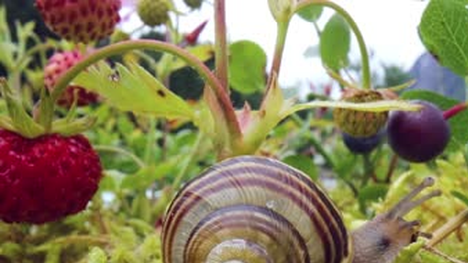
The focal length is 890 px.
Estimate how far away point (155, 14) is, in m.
0.14
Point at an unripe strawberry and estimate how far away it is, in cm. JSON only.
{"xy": [360, 116], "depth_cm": 11.9}
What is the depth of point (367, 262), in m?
0.10
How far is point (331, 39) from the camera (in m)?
0.14
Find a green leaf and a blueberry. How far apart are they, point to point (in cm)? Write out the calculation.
Green leaf: at (133, 90), depth ≈ 10.0 cm
Blueberry: at (418, 133), depth ≈ 11.4 cm
Offset across the image ≈ 3.4 cm
Depth offset = 11.4 - 10.0 = 1.4 cm
Distance = √(offset across the image² + depth offset²) = √(3.4² + 1.4²) = 3.7 cm
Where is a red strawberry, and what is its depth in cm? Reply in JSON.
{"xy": [60, 69], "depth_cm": 13.8}
